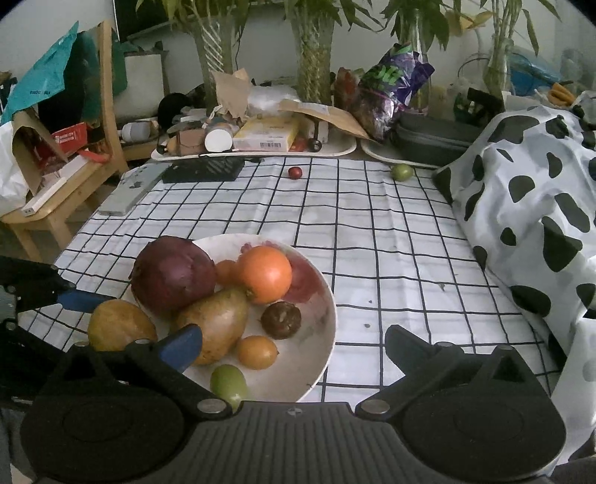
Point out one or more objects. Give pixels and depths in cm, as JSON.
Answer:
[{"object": "wooden chair", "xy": [108, 123], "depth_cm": 68.8}, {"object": "matt checked cloth", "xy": [373, 231], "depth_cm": 33.1}, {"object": "smooth glazed white plate", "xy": [320, 298], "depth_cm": 23.7}]

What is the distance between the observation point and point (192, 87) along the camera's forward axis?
93.6 cm

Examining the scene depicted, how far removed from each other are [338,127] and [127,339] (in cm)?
43.3

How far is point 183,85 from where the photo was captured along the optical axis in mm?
931

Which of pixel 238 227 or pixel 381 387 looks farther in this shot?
pixel 238 227

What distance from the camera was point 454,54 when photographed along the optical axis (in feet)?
2.34

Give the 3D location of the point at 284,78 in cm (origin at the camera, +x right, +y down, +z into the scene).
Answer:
(-4.0, -68.2, 89.4)

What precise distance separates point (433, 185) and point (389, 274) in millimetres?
226

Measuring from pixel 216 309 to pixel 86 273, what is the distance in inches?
9.55

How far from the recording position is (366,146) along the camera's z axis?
18.61 inches

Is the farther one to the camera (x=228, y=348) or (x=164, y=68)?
(x=164, y=68)

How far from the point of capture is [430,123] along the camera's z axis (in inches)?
16.54

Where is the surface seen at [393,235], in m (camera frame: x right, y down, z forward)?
(0.119, -0.029, 0.324)

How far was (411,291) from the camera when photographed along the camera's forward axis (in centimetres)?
26.4

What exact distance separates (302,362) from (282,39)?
1.11 m

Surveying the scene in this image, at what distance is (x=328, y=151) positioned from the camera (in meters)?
0.48

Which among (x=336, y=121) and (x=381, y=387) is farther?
(x=336, y=121)

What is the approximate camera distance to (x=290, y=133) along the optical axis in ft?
1.57
